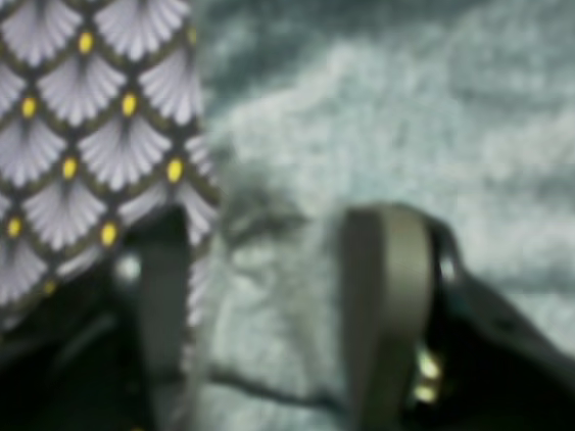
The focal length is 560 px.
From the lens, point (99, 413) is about 0.085 meters away.
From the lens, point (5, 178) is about 0.182 meters away.
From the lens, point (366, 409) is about 0.092 meters away.
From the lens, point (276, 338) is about 0.143 meters away.
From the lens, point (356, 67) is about 0.123 meters away.
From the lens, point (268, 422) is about 0.141 meters away.
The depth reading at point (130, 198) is 0.165 meters.
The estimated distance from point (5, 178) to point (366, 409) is 0.146 meters.
